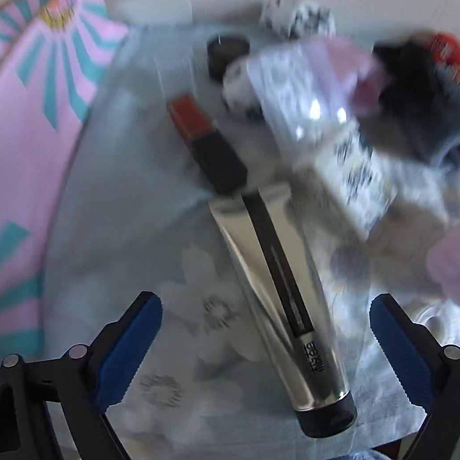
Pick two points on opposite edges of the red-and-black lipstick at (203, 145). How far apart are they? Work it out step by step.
True size ≈ 2.4 cm
Opposite edges: (191, 154), (221, 134)
Size in the image = sqrt((221 - 191)^2 + (154 - 134)^2) = 36 px
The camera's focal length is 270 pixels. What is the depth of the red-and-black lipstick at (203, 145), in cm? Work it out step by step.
Depth = focal length * true size / size in the image = 270 * 2.4 / 36 = 18.0 cm
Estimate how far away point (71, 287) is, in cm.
14.6
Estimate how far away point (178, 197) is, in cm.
17.9
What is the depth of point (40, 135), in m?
0.14
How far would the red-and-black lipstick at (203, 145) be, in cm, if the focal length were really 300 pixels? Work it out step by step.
Depth = focal length * true size / size in the image = 300 * 2.4 / 36 = 20.0 cm
